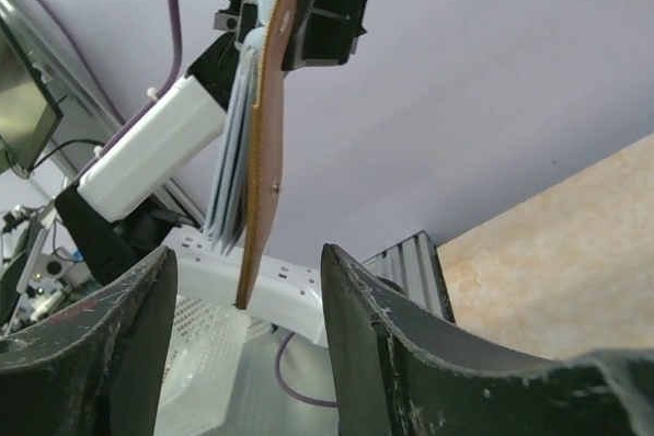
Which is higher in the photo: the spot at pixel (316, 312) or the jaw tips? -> the jaw tips
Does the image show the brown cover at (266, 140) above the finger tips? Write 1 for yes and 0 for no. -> 1
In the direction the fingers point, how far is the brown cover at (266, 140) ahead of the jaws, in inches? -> 0.6 inches
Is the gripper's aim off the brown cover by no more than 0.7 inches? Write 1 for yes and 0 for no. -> 0
